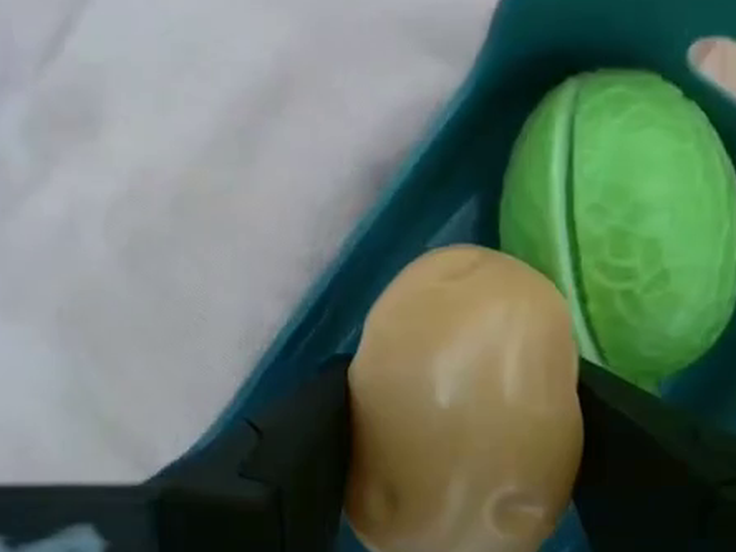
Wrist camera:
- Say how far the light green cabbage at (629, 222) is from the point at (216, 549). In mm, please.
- 89 mm.
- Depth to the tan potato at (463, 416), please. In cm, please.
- 7.3 cm.
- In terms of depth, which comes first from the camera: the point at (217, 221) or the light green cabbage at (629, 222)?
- The light green cabbage at (629, 222).
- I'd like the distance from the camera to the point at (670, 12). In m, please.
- 0.094 m.
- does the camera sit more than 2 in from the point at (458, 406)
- Yes.
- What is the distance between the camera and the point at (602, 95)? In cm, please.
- 10.5 cm.
